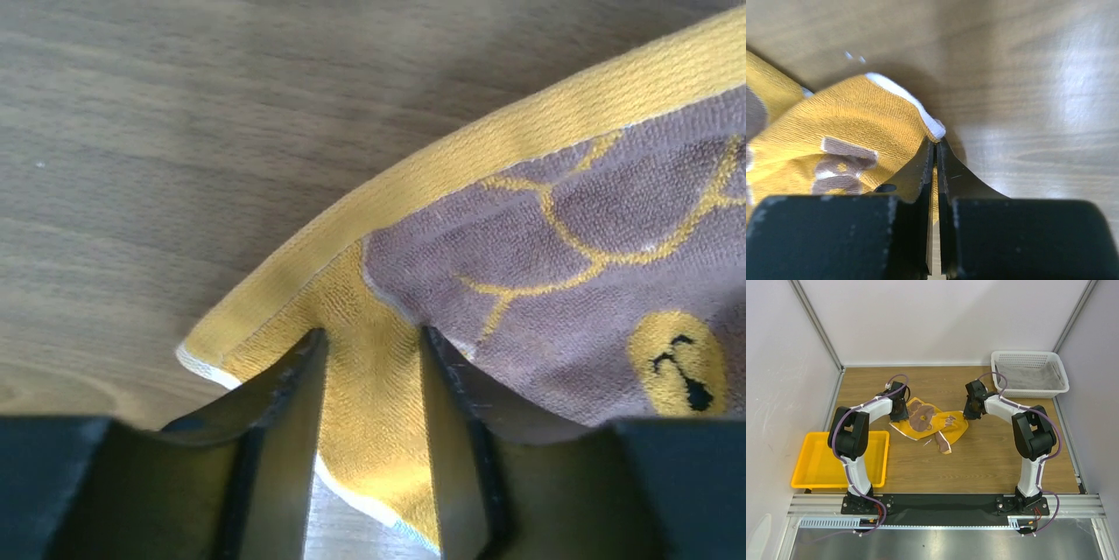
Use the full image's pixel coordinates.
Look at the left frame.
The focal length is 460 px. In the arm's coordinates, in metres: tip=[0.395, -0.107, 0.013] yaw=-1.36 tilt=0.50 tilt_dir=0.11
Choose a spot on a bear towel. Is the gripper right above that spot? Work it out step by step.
Bear towel: at (559, 222)
Where the gripper would land: (364, 337)
Error right in the picture ≈ 0.059 m
Error up in the picture ≈ 0.040 m
Picture right, in the arm's axes = (cos(yaw), sin(yaw)) = (cos(-1.36), sin(-1.36)) = (0.209, -0.978)
Picture up, in the arm's axes = (-sin(yaw), cos(yaw)) = (0.978, 0.209)
Move = error right × picture right + error up × picture up = 0.059 × (0.209, -0.978) + 0.040 × (0.978, 0.209) = (0.051, -0.049) m
Goal = tip + move = (0.395, -0.107) + (0.051, -0.049) = (0.446, -0.156) m
Length of the move = √(0.051² + (-0.049)²) = 0.071 m
Lined up (within 0.02 m)? 0.071 ≥ 0.02, so no
